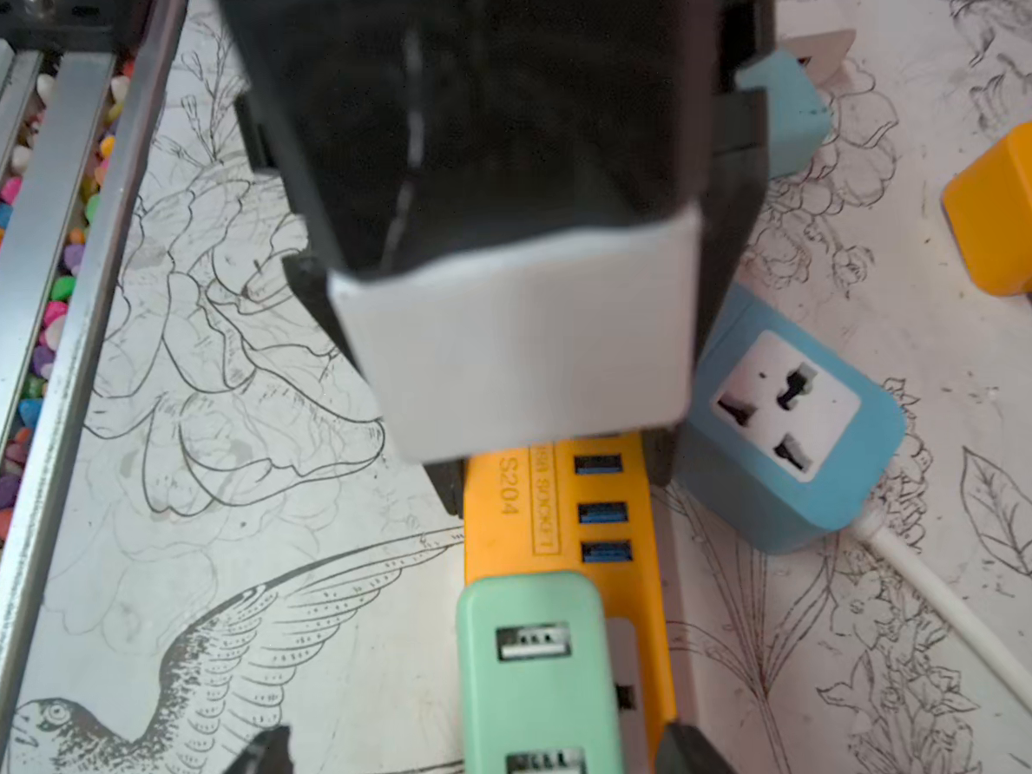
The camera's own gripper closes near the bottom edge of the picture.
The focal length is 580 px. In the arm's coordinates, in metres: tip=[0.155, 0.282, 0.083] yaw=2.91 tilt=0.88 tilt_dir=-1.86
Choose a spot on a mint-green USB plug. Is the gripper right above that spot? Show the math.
Mint-green USB plug: pixel (535, 711)
Going straight down, the gripper lands at: (480, 765)
Offset right in the image ≈ 0.010 m
Offset up in the image ≈ 0.007 m
Image right, in the arm's axes = (cos(yaw), sin(yaw)) = (cos(2.91), sin(2.91)) = (-0.973, 0.230)
Image up, in the arm's axes = (-sin(yaw), cos(yaw)) = (-0.230, -0.973)
Move = offset right * image right + offset up * image up = 0.010 * (-0.973, 0.230) + 0.007 * (-0.230, -0.973) = (-0.011, -0.005) m
Target = tip + move = (0.155, 0.282) + (-0.011, -0.005) = (0.144, 0.277) m
Length of the move = sqrt((-0.011)^2 + (-0.005)^2) = 0.012 m
Lined up (within 0.02 m)? 0.012 < 0.02, so yes
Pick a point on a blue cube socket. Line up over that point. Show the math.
Blue cube socket: pixel (792, 416)
Going straight down, the gripper lands at: (480, 765)
Offset right in the image ≈ 0.091 m
Offset up in the image ≈ 0.079 m
Image right, in the arm's axes = (cos(yaw), sin(yaw)) = (cos(2.91), sin(2.91)) = (-0.973, 0.230)
Image up, in the arm's axes = (-sin(yaw), cos(yaw)) = (-0.230, -0.973)
Move = offset right * image right + offset up * image up = 0.091 * (-0.973, 0.230) + 0.079 * (-0.230, -0.973) = (-0.107, -0.056) m
Target = tip + move = (0.155, 0.282) + (-0.107, -0.056) = (0.048, 0.226) m
Length of the move = sqrt((-0.107)^2 + (-0.056)^2) = 0.121 m
Lined up already (within 0.02 m)? 0.121 >= 0.02, so no
